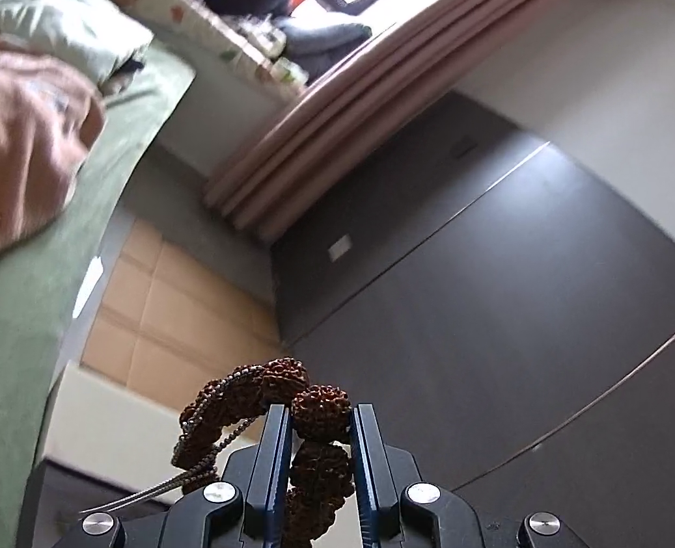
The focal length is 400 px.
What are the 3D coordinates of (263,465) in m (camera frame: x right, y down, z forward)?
(-0.017, 0.045, 0.085)

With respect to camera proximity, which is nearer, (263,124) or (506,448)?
(506,448)

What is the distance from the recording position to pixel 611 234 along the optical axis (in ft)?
2.720

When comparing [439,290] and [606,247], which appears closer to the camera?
[606,247]

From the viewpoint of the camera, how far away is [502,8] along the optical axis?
1318mm

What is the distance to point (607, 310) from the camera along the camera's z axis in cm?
74.6

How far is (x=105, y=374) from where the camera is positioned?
0.791 m

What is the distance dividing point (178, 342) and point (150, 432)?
2.574 ft

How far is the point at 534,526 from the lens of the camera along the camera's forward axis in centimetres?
6.2

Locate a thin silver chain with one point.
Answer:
(236,432)

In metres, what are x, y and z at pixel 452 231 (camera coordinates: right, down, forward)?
(0.355, -0.136, 1.201)

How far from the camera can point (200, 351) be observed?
1.107 metres

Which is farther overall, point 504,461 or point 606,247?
point 606,247

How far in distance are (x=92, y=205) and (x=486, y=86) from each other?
157.8cm

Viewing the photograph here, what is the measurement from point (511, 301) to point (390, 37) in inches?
42.75

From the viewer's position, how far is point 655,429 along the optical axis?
1.777 ft

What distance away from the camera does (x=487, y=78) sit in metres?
1.519

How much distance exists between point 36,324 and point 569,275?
101.5cm
